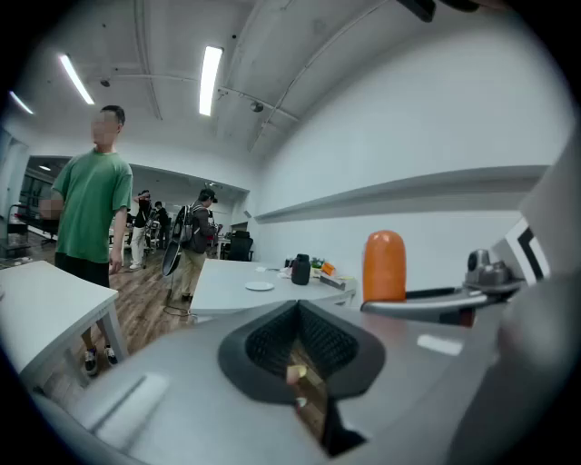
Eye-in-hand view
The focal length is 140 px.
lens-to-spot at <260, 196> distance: 9.6 ft.
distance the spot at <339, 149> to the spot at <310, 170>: 1.3 ft.
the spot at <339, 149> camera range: 3.6 ft.
